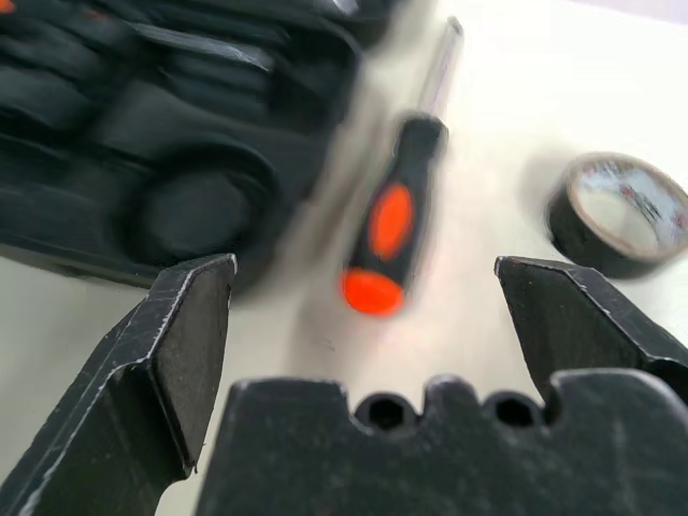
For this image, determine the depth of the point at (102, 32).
190 mm

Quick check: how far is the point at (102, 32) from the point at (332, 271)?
151 mm

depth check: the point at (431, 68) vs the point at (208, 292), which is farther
the point at (431, 68)

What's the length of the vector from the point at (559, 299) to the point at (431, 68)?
179 mm

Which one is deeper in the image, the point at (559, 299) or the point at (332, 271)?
the point at (332, 271)

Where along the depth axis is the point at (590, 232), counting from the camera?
161 mm

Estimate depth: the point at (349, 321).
156 mm

